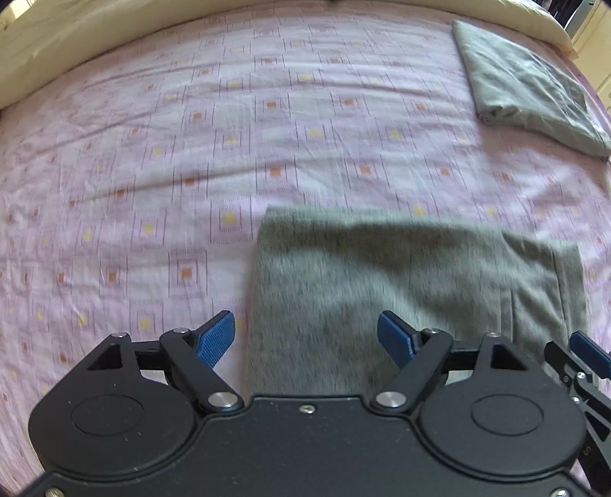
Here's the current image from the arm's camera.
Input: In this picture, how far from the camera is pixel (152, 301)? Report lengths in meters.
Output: Roughly 0.209 m from the viewpoint.
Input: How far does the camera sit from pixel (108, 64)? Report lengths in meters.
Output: I'd say 0.313 m.
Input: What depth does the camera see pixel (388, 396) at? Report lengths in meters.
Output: Roughly 0.062 m from the viewpoint.
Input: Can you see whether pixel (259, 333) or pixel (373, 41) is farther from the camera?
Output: Pixel (373, 41) is further.
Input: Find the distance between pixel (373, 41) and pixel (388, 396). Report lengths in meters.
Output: Roughly 0.405 m in a straight line.
